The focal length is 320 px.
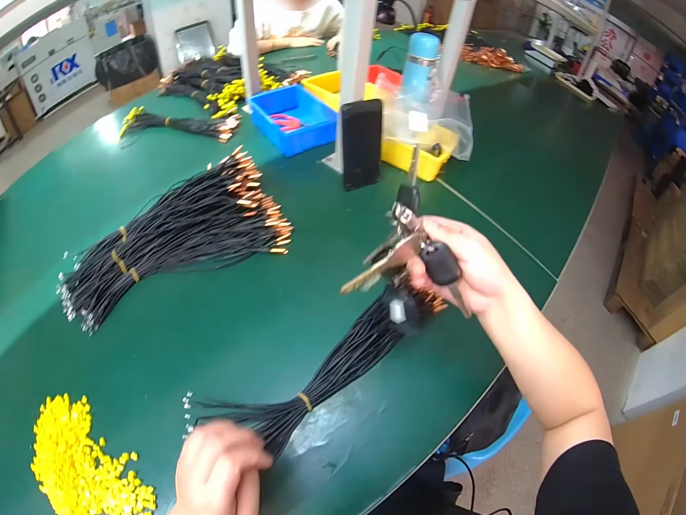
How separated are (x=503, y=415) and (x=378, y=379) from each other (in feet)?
1.39

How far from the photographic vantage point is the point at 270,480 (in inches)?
11.67

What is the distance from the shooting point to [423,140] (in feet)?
1.95

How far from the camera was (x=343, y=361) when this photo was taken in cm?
36.4

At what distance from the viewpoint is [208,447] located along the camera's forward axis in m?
0.18

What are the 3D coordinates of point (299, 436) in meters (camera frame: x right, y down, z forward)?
(-0.051, 0.210, 0.327)

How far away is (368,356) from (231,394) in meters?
0.18

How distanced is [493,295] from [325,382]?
0.21 m

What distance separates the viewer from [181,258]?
0.46 meters

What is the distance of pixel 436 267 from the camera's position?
27.5cm

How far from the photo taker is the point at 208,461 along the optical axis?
0.17 m

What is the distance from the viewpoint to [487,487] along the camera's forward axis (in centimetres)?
85.8

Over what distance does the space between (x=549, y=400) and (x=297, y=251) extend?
0.41 m

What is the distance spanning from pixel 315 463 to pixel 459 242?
0.29 metres

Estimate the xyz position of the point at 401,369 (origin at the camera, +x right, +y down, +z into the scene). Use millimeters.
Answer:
(76, 144, 387)

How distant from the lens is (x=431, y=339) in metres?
0.41

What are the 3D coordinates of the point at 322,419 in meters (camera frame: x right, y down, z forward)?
(-0.025, 0.193, 0.341)
